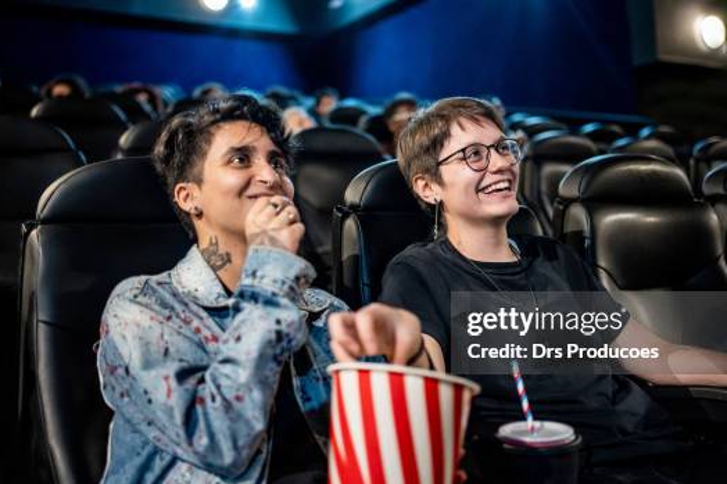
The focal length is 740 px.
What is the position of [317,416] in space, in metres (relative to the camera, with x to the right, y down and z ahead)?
(-0.08, 0.29, 1.23)

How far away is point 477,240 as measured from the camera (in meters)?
1.58

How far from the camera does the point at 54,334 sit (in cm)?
138

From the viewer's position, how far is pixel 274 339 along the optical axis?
1.00 m

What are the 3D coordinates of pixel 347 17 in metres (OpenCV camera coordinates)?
(-0.26, -3.71, 12.18)

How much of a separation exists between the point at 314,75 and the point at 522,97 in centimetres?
535

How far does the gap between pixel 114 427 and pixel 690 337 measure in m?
1.77

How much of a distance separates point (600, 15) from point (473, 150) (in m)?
7.00

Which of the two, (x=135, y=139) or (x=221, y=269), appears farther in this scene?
(x=135, y=139)

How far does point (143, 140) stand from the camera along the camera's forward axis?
3133 millimetres

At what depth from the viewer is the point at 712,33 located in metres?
7.52

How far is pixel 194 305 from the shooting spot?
3.89 feet

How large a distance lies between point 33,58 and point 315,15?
15.1 feet

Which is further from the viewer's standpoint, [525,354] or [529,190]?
[529,190]

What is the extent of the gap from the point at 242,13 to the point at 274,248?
1192 centimetres

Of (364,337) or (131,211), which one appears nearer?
(364,337)

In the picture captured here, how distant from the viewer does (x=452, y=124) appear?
5.28 ft

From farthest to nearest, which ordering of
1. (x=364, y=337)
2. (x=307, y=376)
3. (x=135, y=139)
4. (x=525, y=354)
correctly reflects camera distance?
(x=135, y=139) → (x=525, y=354) → (x=307, y=376) → (x=364, y=337)

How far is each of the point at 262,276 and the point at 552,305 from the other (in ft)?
2.49

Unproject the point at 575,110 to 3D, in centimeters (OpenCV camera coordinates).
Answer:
(241, -150, 836)

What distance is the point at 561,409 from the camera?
56.4 inches

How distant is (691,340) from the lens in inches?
89.0

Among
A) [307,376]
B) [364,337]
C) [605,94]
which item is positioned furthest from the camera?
[605,94]
